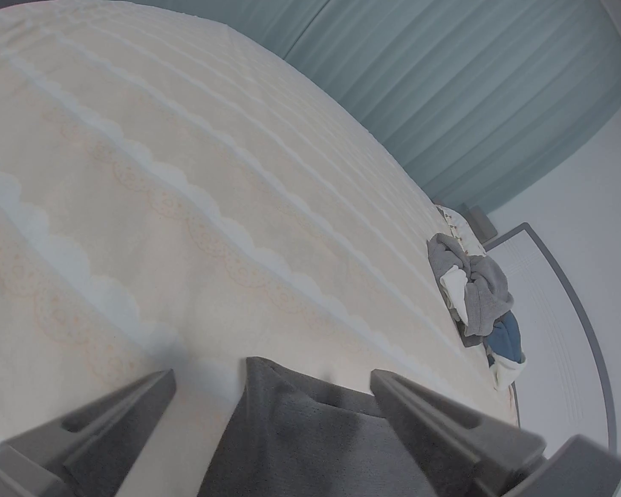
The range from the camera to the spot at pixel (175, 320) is 79 mm.
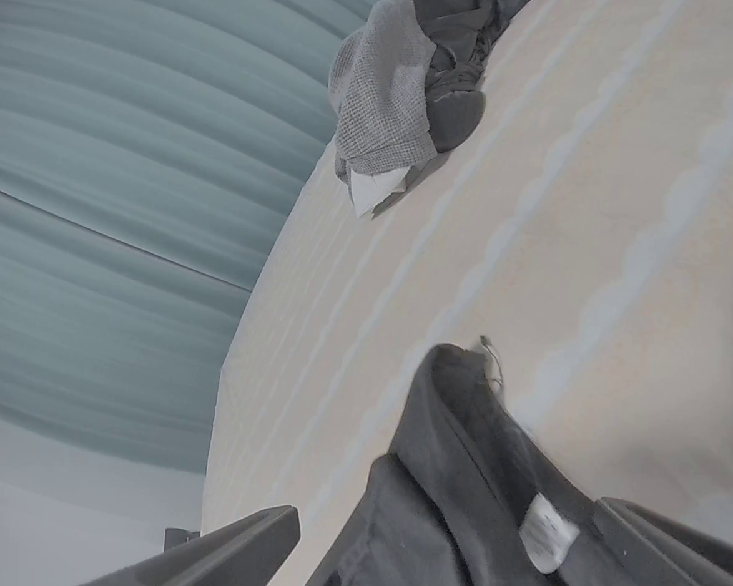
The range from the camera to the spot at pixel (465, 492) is 97 mm.
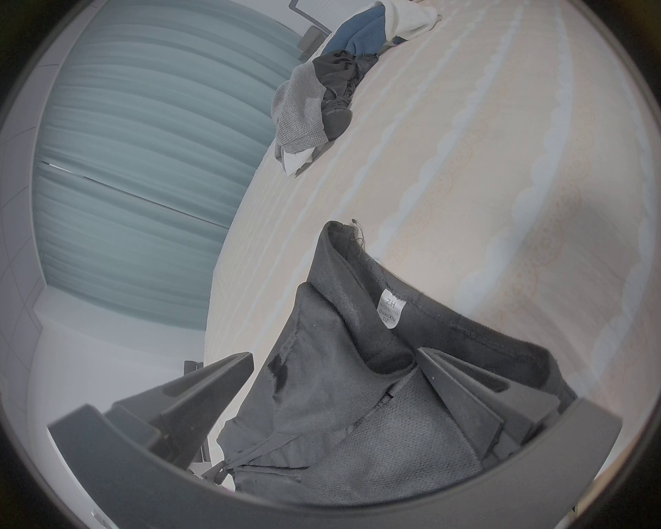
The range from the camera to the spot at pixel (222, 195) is 1287 mm.
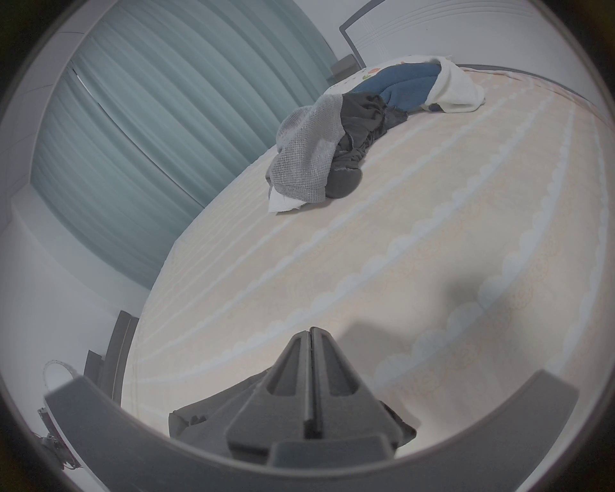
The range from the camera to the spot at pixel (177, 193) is 1214 mm.
